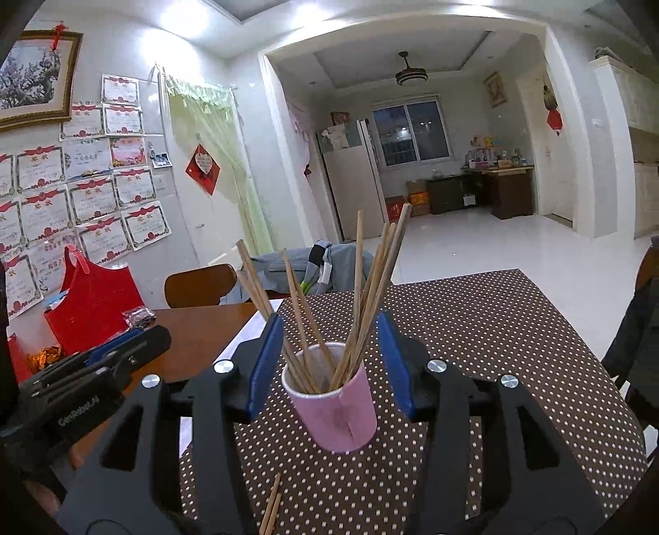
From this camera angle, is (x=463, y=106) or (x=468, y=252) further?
(x=463, y=106)

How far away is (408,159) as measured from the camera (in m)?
4.404

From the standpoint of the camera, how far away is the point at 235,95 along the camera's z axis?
1.963 m

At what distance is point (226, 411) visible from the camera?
0.060 m

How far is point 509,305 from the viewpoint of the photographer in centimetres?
37.3

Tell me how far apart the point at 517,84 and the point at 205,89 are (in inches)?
152.91

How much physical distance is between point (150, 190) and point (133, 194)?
5.15 inches

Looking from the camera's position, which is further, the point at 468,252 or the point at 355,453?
the point at 468,252

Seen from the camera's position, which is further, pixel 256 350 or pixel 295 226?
pixel 295 226

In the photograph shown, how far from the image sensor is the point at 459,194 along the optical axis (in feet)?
13.317

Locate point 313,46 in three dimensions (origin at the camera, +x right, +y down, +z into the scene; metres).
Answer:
(-0.167, -2.013, 1.858)

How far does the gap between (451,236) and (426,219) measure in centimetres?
106.9

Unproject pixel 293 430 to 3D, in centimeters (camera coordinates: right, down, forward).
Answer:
(-4.7, 22.2, 26.0)

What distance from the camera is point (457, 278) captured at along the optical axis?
52.1 cm

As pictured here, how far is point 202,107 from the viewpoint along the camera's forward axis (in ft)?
4.887

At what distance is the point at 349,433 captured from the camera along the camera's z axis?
208 mm

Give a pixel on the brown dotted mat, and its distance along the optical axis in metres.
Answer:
(495, 329), 0.333 metres

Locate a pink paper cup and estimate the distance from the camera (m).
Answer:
(333,408), 0.193 m

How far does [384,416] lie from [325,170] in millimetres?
3610
